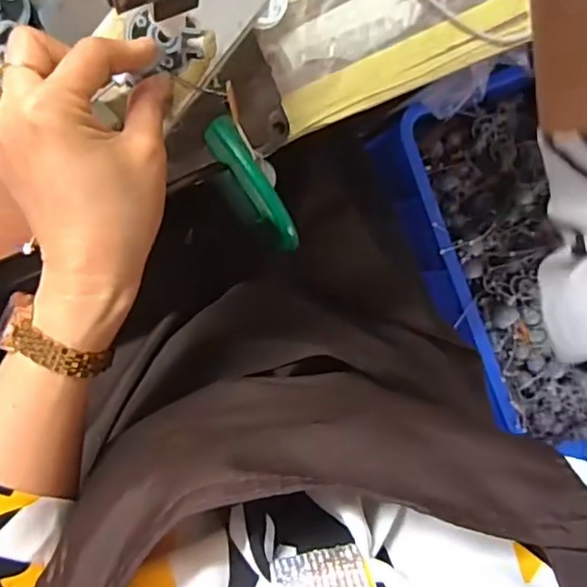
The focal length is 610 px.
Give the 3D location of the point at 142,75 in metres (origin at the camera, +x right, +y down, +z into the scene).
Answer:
(-0.078, -0.113, 0.316)

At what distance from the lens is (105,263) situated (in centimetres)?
27.8

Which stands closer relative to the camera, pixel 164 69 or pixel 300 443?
pixel 300 443

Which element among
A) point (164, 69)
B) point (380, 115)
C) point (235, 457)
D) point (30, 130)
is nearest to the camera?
point (235, 457)

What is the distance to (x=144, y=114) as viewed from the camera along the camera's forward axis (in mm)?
297

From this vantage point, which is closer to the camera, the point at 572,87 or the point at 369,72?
the point at 572,87

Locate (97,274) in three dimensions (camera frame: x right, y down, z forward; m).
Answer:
(-0.089, -0.008, 0.279)

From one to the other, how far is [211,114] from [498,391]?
0.639 metres

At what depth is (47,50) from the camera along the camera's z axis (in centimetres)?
28.5

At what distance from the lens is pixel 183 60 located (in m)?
0.329

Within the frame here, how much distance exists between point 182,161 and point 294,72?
0.104 metres

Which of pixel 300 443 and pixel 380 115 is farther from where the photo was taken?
pixel 380 115

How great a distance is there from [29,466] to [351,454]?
6.17 inches

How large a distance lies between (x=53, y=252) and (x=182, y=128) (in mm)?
116

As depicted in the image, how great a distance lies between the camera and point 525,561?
0.748 ft

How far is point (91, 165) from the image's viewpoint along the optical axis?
10.29 inches

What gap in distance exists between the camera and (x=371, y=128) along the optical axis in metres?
0.802

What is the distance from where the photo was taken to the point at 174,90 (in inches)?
12.94

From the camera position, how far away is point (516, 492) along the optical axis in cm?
24.0

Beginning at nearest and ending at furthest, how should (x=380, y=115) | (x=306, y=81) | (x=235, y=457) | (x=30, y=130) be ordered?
(x=235, y=457) < (x=30, y=130) < (x=306, y=81) < (x=380, y=115)

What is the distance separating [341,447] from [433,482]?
39 mm

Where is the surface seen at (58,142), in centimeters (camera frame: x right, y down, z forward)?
(-9.8, -6.3, 25.5)

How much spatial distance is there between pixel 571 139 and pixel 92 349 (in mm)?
229
